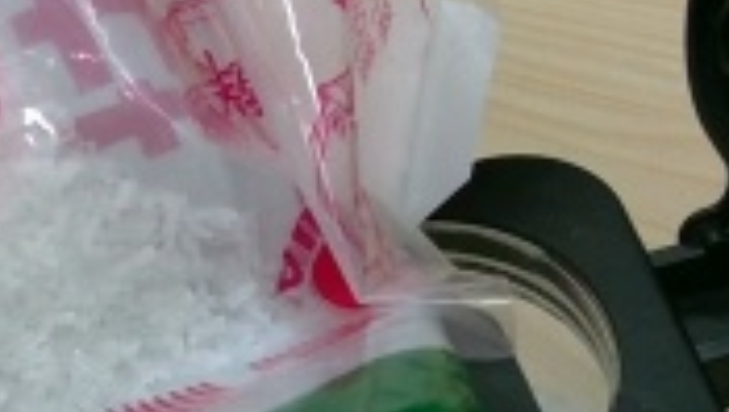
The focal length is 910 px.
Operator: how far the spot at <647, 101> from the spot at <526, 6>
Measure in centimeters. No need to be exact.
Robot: ~7 cm
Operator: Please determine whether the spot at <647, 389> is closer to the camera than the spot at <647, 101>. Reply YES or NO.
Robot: YES
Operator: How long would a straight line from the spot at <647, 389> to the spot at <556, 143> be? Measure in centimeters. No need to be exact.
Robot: Roughly 19 cm.
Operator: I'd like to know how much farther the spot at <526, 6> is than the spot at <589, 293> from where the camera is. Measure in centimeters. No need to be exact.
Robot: My estimate is 23 cm.
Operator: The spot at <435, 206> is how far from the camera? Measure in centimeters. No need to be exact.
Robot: About 13 cm from the camera.
